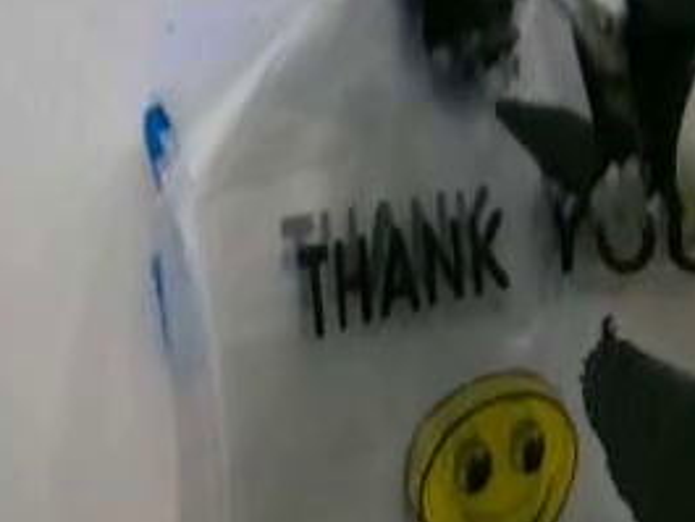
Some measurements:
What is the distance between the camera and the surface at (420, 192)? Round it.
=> It's roughly 41 centimetres from the lens.
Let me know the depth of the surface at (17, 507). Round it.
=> About 37 centimetres.
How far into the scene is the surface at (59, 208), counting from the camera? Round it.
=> Close to 37 centimetres.
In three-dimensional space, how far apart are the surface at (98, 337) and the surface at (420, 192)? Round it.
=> It's about 16 centimetres.
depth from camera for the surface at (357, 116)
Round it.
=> 38 centimetres or so.
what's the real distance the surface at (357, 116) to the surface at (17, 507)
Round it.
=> My estimate is 20 centimetres.
